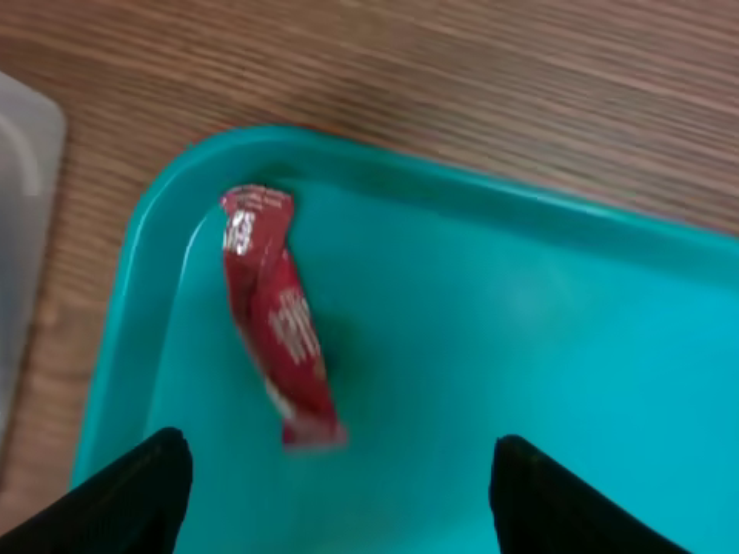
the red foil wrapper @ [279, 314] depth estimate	15.6 centimetres.
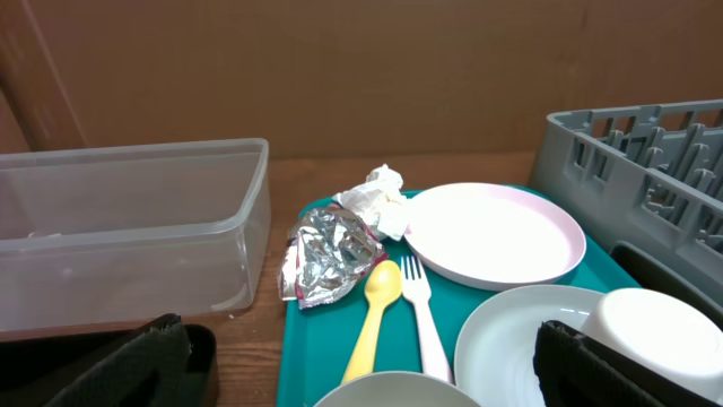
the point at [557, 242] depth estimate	38.1 centimetres.
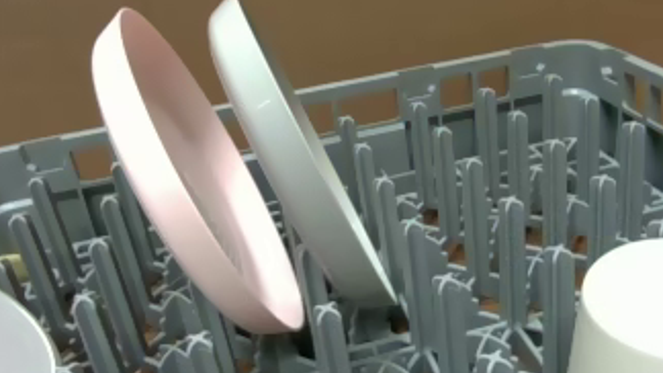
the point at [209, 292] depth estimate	28.2 centimetres.
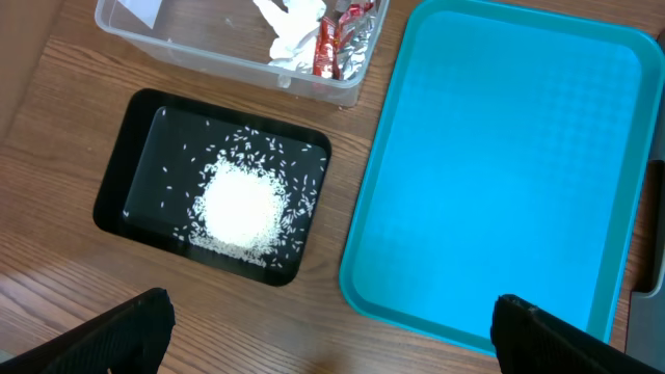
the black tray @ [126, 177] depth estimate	44.3 centimetres.
